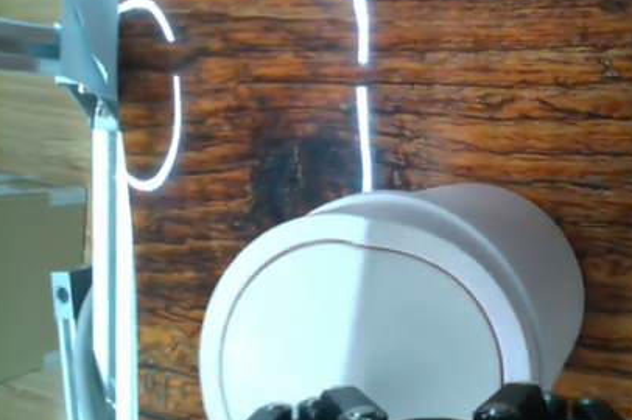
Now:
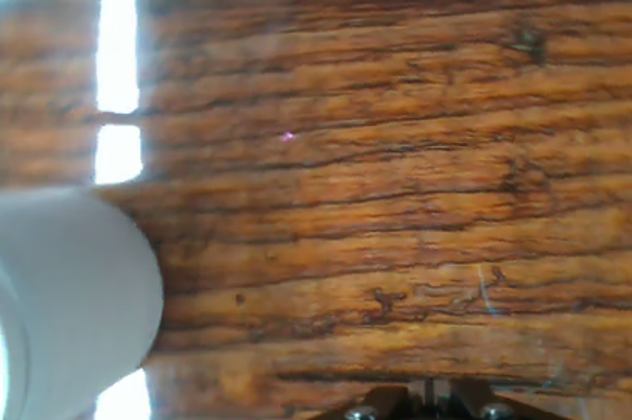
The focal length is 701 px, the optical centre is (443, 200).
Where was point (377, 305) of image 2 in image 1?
out of view
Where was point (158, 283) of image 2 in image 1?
[581, 296]
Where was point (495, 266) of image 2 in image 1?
out of view
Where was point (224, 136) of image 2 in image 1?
out of view
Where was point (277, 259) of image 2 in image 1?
out of view
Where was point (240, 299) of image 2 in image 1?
out of view
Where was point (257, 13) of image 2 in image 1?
out of view
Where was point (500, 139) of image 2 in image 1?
out of view
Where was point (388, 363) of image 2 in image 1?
out of view
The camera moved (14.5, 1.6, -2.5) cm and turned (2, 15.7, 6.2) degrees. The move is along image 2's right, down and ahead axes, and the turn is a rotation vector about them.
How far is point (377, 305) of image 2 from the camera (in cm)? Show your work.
Same point in image 1: out of view, so can't triangulate
Depth by eye ≈ 41.9 cm
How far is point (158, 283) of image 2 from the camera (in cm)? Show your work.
Same point in image 1: (581, 296)
Lens distortion: small
Corrected for the turn = (581, 296) rotated by (-2, -15.7, -6.2) degrees = (398, 314)
Shift in x = 398 - 158 = 240 px
Pixels from centre = 398 - 443 = -45 px
Depth = (focal length * move right - pixels from centre * move ahead) / shift = (701 * 14.5 - (-45) * (-2.5)) / 240 = (10164.5 - 112.5) / 240 = 10052 / 240 = 41.9 cm
